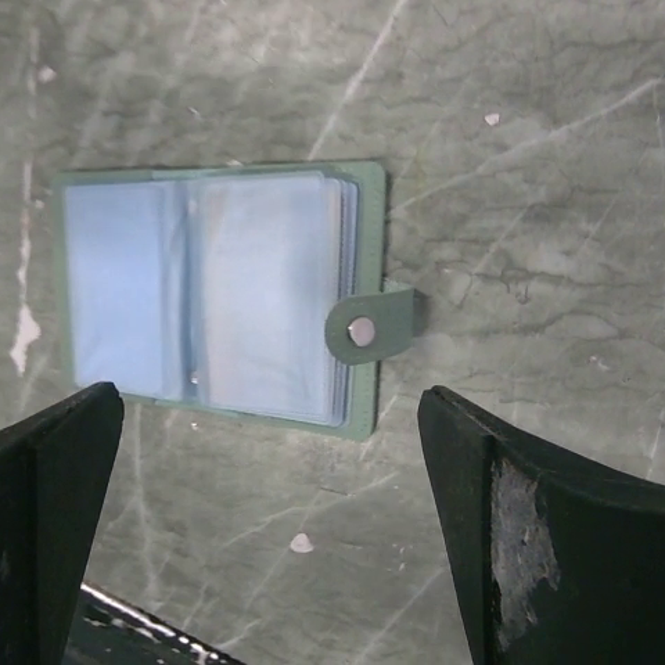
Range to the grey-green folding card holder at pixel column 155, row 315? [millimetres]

238 millimetres

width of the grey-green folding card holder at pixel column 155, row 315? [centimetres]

10.2 centimetres

